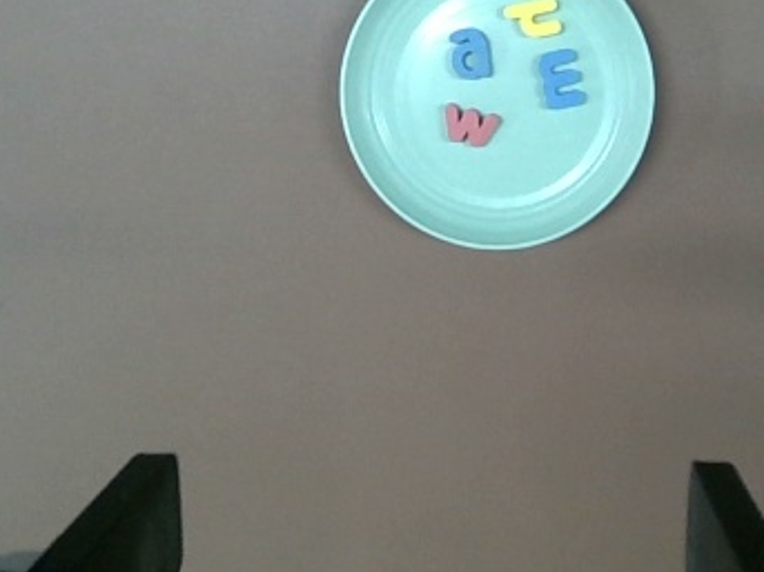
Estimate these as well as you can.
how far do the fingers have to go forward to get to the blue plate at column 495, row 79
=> 41.1 centimeters
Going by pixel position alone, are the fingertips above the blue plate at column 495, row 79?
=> no
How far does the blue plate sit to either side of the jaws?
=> 1.3 centimeters to the right
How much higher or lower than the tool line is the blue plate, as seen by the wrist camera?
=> 9.2 centimeters up
